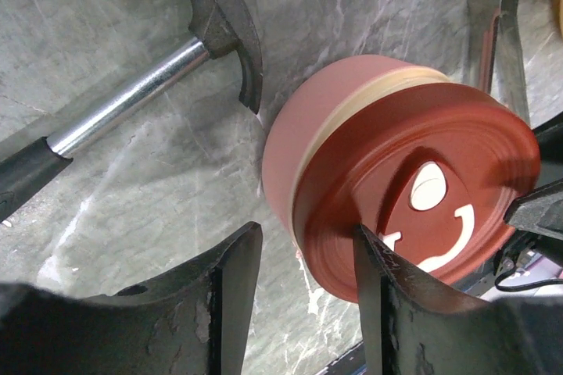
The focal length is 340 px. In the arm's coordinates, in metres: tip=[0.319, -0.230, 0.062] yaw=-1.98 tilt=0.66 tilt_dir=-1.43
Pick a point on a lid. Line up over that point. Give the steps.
Lid: at (419, 172)
Going straight down, the gripper lands at: (306, 229)
Error right in the image ≈ 0.039 m
Error up in the image ≈ 0.028 m
Image right, in the arm's axes = (cos(yaw), sin(yaw)) = (cos(-1.98), sin(-1.98)) = (-0.398, -0.917)
Image up, in the arm's axes = (-sin(yaw), cos(yaw)) = (0.917, -0.398)
Move = error right × image right + error up × image up = 0.039 × (-0.398, -0.917) + 0.028 × (0.917, -0.398) = (0.010, -0.047) m
Target = tip + move = (0.319, -0.230) + (0.010, -0.047) = (0.329, -0.277) m
Length of the move = √(0.010² + (-0.047)²) = 0.048 m
Lined up to begin with (within 0.02 m)? 0.048 ≥ 0.02, so no
